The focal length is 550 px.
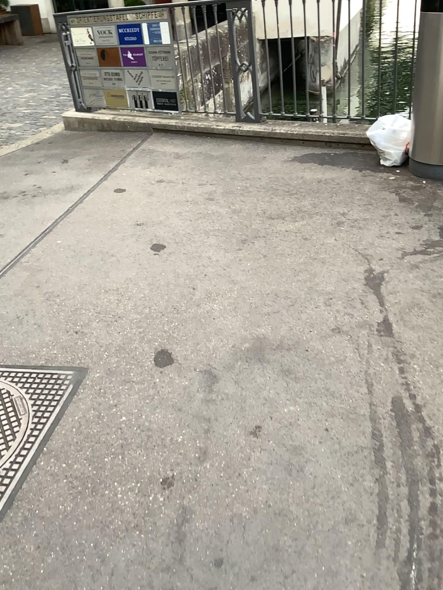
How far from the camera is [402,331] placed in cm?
223

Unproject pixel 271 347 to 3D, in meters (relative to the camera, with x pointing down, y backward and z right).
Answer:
(0.21, -2.23, 0.20)

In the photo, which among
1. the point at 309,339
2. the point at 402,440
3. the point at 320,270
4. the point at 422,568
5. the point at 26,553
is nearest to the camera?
the point at 422,568

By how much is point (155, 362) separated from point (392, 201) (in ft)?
6.42

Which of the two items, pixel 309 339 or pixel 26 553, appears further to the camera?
pixel 309 339

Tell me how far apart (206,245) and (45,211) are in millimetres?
1418

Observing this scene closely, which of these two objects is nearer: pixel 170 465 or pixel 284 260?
pixel 170 465

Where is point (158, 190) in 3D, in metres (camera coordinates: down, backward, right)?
(-0.76, -3.98, -0.46)

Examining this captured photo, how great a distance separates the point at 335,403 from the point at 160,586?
2.76 ft

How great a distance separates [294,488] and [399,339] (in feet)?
2.81

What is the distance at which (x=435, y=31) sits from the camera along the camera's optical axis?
10.6ft

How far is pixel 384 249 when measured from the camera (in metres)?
2.85

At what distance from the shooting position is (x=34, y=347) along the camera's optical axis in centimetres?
237

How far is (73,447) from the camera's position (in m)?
1.84

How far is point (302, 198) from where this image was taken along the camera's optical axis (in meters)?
3.59

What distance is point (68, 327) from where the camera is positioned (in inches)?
98.1

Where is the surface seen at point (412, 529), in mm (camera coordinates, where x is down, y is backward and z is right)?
(628, -1455, 511)

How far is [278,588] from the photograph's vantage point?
4.43ft

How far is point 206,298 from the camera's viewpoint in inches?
102

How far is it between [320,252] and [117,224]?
135 cm

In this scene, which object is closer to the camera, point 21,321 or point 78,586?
point 78,586

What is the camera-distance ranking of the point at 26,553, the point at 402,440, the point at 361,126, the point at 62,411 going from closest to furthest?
1. the point at 26,553
2. the point at 402,440
3. the point at 62,411
4. the point at 361,126

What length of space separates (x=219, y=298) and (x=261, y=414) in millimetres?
812
